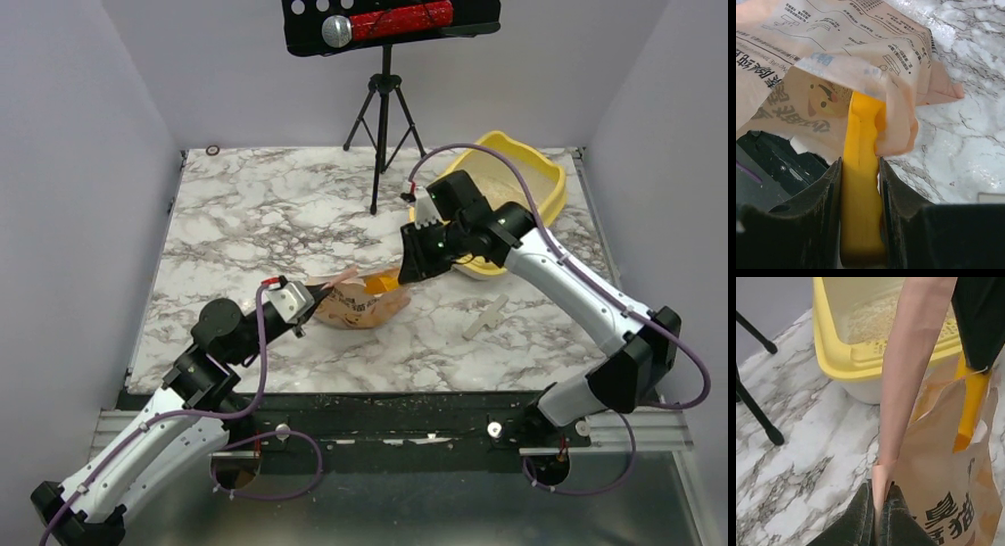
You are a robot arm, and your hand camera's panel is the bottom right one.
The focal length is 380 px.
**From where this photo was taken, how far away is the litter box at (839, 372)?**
around 0.499 metres

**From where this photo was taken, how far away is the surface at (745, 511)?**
around 0.488 metres

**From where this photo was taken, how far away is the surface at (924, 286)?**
around 0.116 metres

